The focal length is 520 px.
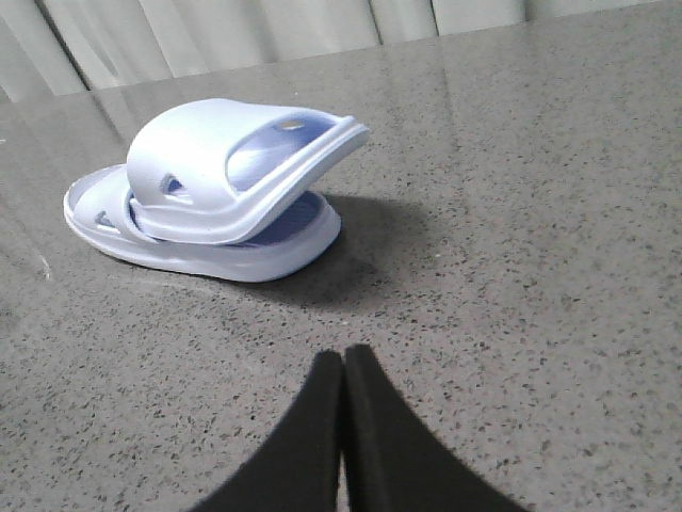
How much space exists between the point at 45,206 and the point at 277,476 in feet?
1.811

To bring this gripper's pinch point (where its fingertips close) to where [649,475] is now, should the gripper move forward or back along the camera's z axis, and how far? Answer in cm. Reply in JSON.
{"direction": "forward", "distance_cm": 4.9}

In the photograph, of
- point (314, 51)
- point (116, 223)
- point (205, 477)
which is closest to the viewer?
point (205, 477)

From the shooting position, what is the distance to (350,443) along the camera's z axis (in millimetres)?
91

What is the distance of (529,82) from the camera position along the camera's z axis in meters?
0.428

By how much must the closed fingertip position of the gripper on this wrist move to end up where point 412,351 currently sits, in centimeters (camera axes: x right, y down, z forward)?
(3.0, 1.6, 11.8)

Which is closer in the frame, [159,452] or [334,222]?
[159,452]

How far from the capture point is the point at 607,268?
0.242 meters

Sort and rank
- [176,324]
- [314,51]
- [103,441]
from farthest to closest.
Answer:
1. [314,51]
2. [176,324]
3. [103,441]

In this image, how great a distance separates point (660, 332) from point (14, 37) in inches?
44.24

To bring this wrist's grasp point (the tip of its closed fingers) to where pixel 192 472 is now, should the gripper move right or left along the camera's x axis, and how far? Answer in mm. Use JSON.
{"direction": "left", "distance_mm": 64}

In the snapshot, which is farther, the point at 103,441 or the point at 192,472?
the point at 103,441

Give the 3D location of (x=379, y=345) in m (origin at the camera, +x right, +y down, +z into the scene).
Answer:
(0.016, 0.047, 0.245)

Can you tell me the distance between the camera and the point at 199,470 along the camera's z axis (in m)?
0.218

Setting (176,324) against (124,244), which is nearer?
(176,324)

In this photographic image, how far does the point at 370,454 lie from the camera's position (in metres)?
0.073

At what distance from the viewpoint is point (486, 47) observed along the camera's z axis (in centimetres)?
52.0

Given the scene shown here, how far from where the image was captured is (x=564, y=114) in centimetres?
36.7

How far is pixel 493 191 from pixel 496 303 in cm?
9.7

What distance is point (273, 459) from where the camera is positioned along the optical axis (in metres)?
0.073

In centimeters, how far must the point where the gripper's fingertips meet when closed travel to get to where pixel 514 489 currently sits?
9.4

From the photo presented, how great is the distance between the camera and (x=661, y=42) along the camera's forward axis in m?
0.413

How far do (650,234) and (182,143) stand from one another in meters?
0.233

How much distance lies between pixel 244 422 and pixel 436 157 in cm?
22.8

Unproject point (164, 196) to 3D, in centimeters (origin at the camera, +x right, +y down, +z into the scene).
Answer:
(-9.8, -2.6, 28.5)

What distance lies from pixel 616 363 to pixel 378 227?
15.8 cm

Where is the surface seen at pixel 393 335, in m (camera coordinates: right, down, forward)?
(0.023, 0.043, 0.247)
